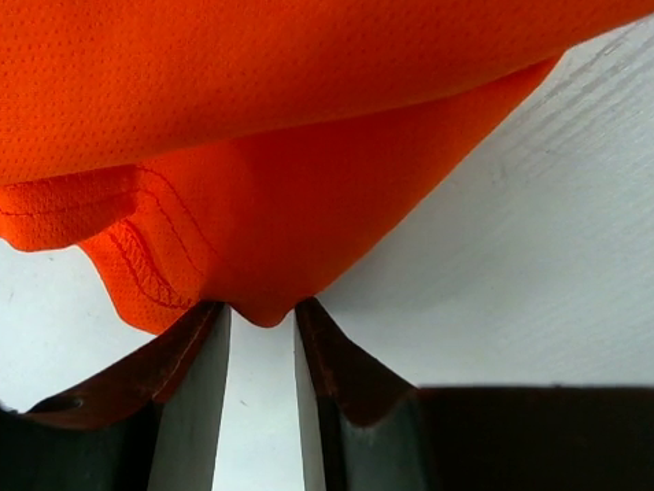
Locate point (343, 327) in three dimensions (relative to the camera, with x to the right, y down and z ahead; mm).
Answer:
(4, 23, 153)

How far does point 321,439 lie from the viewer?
0.235ft

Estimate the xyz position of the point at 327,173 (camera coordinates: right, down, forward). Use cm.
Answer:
(0.0, -1.5, 11.2)

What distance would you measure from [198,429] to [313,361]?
1.13 inches

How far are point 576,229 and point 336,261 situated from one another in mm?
54

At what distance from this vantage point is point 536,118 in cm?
11.0

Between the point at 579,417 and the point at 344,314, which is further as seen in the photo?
the point at 344,314

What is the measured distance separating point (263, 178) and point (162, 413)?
6.1 centimetres

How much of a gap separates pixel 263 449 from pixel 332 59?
158 mm

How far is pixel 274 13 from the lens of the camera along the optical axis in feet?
0.249

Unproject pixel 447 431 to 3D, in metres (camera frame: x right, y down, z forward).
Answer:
(0.007, 0.011, 0.033)

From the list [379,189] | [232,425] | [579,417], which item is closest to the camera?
[579,417]

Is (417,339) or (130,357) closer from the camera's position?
(130,357)

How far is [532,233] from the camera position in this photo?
0.126m

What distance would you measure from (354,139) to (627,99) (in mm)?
52

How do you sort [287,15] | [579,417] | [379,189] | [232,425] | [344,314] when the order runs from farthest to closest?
[232,425], [344,314], [379,189], [287,15], [579,417]

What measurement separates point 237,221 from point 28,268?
8.3cm

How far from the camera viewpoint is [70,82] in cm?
8.2

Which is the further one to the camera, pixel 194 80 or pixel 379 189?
pixel 379 189

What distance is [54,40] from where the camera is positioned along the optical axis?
0.080 metres

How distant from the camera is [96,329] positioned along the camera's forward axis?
0.174 m

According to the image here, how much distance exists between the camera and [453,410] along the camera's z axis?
0.112ft

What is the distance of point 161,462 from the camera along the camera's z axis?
7.0 centimetres
